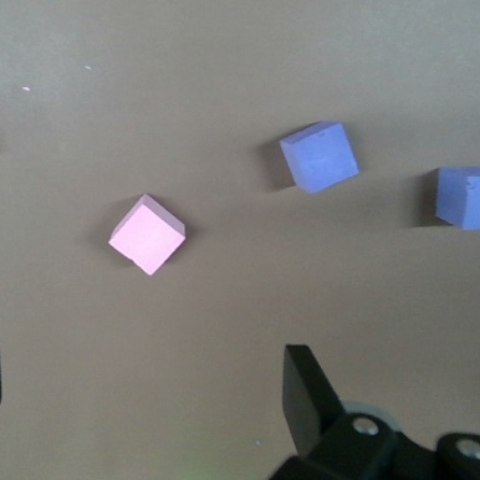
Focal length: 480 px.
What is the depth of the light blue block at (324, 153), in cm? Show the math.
Real size ≈ 6.9 cm
Opposite edges: (290, 168), (349, 144)
Size in the image = √((349 − 290)² + (168 − 144)²) = 64 px
Distance = focal length × real size / size in the image = 480 × 6.9 / 64 = 51.8 cm
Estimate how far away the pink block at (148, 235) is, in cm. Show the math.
Real size ≈ 6.7 cm
Opposite edges: (125, 216), (171, 254)
Size in the image = √((171 − 125)² + (254 − 216)²) = 60 px
Distance = focal length × real size / size in the image = 480 × 6.7 / 60 = 53.6 cm
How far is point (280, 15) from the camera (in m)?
0.56
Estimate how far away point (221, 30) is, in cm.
55.7
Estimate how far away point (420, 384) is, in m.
0.65
